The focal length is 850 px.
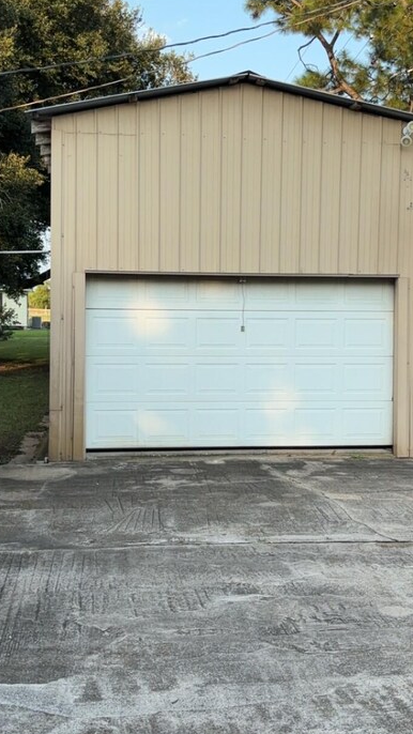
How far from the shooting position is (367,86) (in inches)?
1051

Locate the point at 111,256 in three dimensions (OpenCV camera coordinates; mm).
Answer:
(-1039, -1219, 9438)

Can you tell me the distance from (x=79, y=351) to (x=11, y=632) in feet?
17.6

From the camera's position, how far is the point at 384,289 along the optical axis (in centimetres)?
999

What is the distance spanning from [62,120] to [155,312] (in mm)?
2305

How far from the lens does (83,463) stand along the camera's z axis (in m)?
9.17

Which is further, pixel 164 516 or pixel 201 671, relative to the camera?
pixel 164 516

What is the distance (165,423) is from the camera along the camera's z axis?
9690mm

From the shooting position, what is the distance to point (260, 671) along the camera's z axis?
378 centimetres

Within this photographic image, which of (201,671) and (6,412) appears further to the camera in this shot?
(6,412)

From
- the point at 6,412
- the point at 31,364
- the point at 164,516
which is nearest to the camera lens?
the point at 164,516

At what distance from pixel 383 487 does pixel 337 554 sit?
245 cm

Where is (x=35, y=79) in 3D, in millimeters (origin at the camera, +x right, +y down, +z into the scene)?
(-4059, -6845, 20484)

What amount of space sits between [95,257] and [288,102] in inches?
111

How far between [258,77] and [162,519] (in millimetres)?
5310

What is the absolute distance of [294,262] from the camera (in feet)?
31.8

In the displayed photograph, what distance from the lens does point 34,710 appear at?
340cm

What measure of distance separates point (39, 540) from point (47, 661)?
2145 millimetres

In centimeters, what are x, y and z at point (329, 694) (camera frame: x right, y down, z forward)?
(51, 136, 353)

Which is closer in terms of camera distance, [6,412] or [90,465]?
[90,465]

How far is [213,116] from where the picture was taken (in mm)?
9566

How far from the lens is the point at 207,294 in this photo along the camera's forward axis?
384 inches

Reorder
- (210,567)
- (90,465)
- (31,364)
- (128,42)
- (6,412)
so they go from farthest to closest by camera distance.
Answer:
(31,364)
(128,42)
(6,412)
(90,465)
(210,567)
